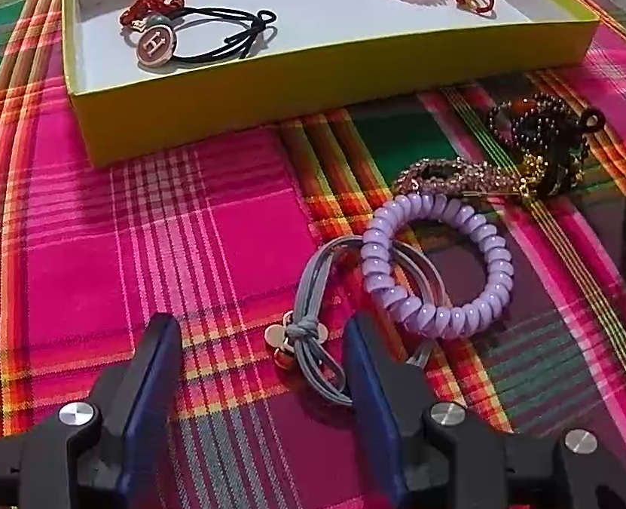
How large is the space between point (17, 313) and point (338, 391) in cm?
9.9

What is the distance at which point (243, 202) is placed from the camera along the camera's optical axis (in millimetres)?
155

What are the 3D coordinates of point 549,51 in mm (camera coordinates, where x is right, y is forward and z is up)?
(132, 211, 105)

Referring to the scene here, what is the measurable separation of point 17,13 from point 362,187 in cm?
24.7

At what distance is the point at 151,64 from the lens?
18.6cm

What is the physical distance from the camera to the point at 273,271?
0.465 ft

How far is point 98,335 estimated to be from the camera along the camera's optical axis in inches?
4.87

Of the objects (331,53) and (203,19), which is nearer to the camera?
(331,53)

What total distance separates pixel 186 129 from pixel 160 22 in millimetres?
79

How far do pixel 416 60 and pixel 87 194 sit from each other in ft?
0.462

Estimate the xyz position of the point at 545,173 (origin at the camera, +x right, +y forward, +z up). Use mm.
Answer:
(92, 165, 29)

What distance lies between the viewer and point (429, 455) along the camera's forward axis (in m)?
0.077

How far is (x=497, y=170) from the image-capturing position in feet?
0.564

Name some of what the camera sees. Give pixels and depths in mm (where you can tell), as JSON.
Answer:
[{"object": "yellow tray", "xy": [331, 100], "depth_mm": 179}, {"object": "round charm", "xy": [156, 45], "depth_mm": 186}, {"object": "grey hair tie", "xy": [309, 326]}, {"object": "purple coil bracelet", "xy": [437, 266]}]

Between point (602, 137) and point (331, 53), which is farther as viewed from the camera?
point (602, 137)

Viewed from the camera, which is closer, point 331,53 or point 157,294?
point 157,294

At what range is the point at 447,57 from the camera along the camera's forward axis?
18.4 centimetres

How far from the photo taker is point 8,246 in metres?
0.134
